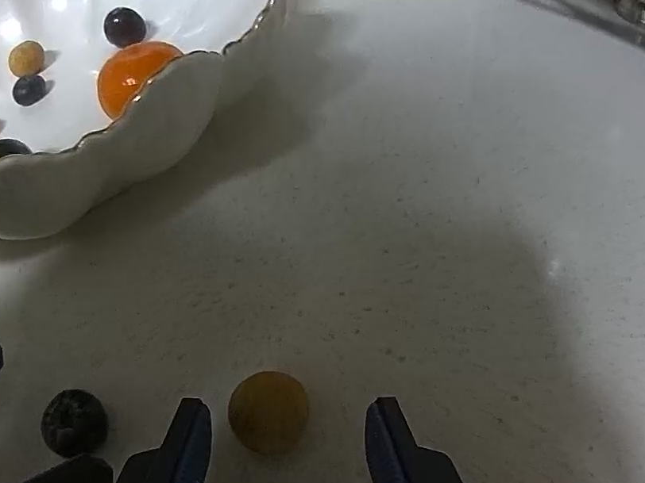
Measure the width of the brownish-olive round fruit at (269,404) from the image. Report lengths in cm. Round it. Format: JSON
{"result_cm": 2}
